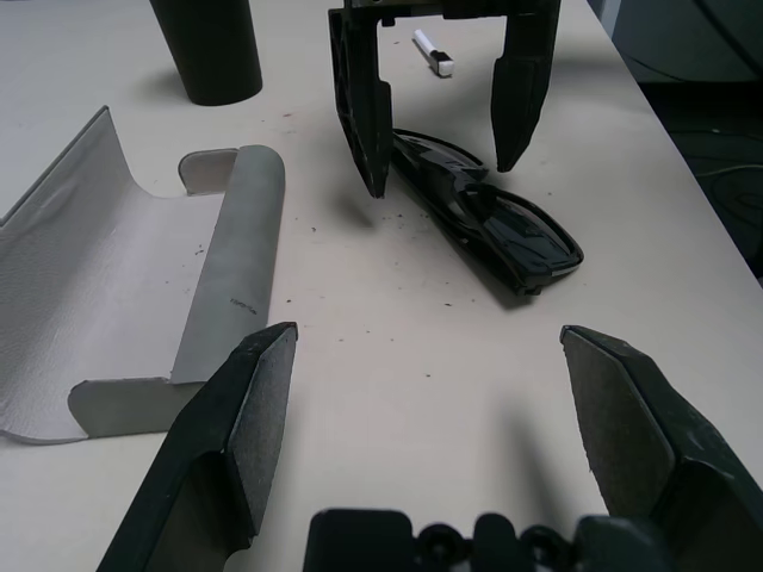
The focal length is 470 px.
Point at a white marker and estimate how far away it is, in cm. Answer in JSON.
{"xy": [438, 60], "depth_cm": 37.7}
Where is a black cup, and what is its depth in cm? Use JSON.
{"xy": [208, 32], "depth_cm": 32.9}
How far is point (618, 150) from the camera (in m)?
0.28
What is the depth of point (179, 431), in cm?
7.5
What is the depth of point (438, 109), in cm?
34.0
